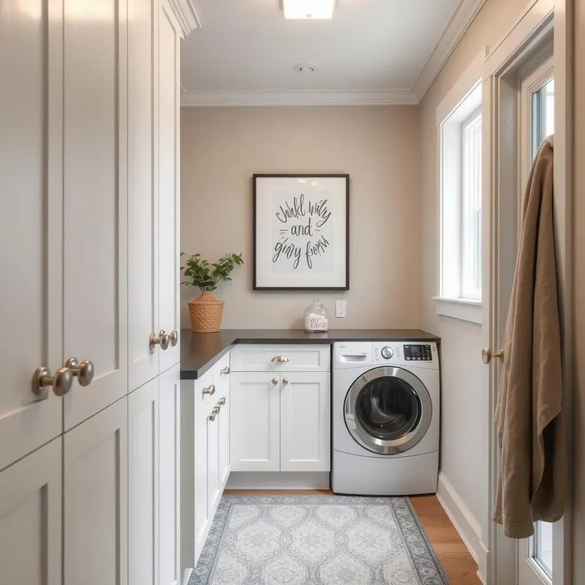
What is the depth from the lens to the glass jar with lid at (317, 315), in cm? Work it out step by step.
Opposite edges: (316, 299), (316, 332)
Actual span across the view ≈ 21.5 cm
Span in pixels = 332 − 299 = 33 px
Focal length ≈ 460 px
Distance = focal length × actual span ÷ span in pixels = 460 × 21.5 ÷ 33 = 299.7 cm
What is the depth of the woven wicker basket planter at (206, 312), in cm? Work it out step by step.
Opposite edges: (205, 291), (205, 333)
Actual span across the view ≈ 26.7 cm
Span in pixels = 333 − 291 = 42 px
Distance = focal length × actual span ÷ span in pixels = 460 × 26.7 ÷ 42 = 292.4 cm
